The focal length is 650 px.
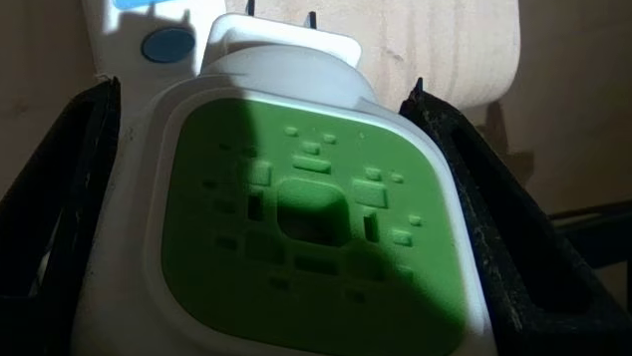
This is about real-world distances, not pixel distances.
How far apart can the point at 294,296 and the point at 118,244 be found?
0.87 inches

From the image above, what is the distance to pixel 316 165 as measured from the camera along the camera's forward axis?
91mm

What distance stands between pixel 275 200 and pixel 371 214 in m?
0.013

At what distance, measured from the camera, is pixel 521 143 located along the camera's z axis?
47.68 inches

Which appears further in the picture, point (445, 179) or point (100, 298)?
point (445, 179)

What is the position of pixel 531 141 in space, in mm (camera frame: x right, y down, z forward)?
(370, -68, 1217)

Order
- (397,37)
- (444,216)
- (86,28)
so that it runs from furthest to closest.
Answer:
(397,37)
(86,28)
(444,216)

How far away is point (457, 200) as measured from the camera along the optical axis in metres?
0.097

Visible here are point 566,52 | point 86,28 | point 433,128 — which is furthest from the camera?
point 566,52

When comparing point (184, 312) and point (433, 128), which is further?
point (433, 128)

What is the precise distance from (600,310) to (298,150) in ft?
0.143

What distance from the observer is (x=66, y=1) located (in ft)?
0.787

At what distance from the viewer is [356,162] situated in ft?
0.307

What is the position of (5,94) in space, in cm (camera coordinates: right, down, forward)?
(-12.2, -3.3, 23.9)

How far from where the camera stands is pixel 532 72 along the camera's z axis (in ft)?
3.859

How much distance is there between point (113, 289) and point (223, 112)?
3.1cm

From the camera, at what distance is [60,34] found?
242mm

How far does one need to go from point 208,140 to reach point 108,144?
28 mm

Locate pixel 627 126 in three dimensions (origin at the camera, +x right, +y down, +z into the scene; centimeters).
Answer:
(55.4, -9.8, 128.2)

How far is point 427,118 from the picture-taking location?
0.122 metres

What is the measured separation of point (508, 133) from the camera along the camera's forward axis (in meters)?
1.195

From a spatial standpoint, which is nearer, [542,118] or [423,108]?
[423,108]
